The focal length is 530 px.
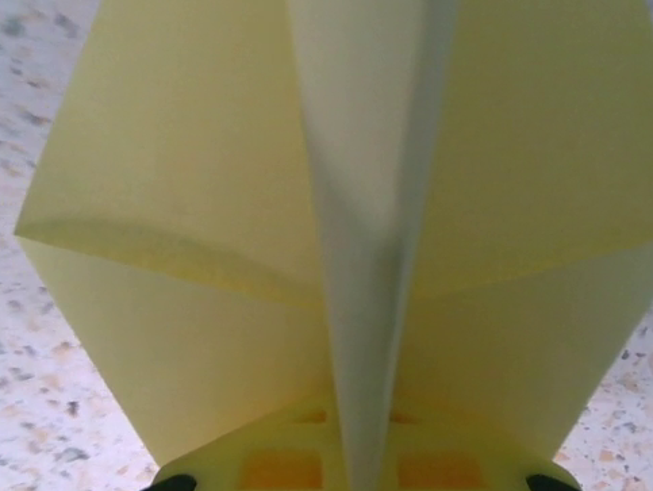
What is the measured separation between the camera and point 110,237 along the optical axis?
0.087 metres

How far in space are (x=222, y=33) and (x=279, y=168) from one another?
0.077 ft

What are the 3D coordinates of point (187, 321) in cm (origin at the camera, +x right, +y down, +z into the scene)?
(-2.2, 1.2, 8.8)

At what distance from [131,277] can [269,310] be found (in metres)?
0.024

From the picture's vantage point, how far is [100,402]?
11.7cm

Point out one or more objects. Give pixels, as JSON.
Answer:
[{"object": "paper plane", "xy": [364, 162]}]

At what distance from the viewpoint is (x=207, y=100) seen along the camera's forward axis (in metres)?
0.084

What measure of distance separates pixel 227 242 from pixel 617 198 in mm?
61

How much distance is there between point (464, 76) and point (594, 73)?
20 mm

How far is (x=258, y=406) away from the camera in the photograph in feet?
0.292

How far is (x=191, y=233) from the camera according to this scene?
85mm

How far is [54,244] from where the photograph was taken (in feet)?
0.293

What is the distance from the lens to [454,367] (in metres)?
0.085

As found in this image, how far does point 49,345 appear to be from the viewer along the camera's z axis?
114mm

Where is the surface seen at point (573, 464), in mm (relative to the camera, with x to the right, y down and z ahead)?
(52, 46, 110)
